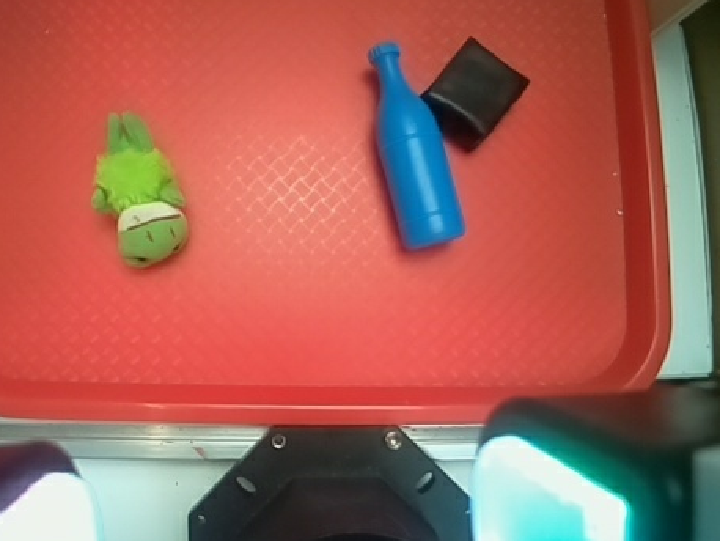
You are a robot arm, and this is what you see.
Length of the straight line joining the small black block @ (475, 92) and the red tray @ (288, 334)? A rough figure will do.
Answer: 159 mm
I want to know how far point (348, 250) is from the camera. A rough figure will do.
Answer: 290 mm
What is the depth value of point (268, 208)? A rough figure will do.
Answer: 285 mm
